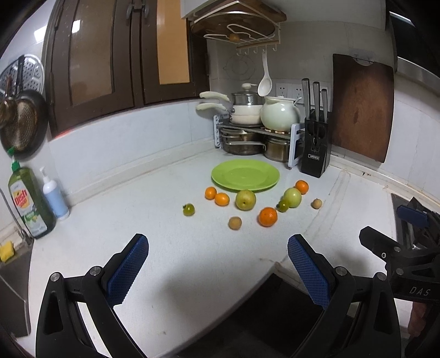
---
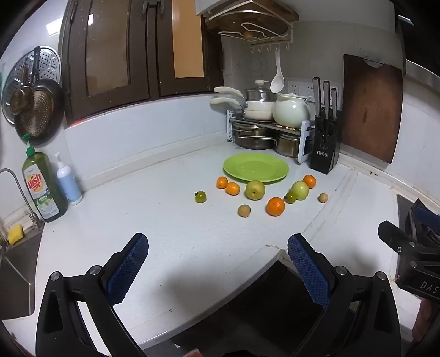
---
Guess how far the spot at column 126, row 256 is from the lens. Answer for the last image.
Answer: 3.0 inches
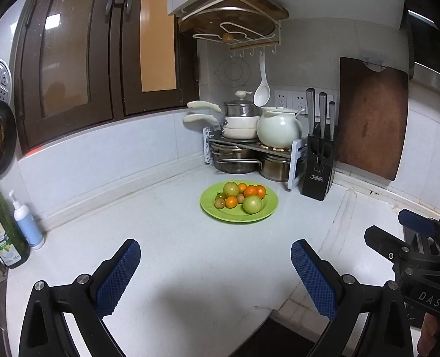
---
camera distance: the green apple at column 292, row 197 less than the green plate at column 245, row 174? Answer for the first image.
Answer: Yes
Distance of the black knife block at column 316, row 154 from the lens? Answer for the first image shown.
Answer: 19.8 inches
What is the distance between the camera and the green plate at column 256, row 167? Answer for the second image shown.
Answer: 22.4 inches
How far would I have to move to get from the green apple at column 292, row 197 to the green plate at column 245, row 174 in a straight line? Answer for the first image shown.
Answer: 8.3 inches
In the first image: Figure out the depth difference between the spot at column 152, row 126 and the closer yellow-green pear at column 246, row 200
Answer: 8.4 inches
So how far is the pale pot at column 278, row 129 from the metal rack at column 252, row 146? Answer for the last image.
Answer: 4.8 inches
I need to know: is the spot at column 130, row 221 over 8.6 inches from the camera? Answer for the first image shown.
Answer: Yes
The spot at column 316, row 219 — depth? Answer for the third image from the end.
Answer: 13.7 inches
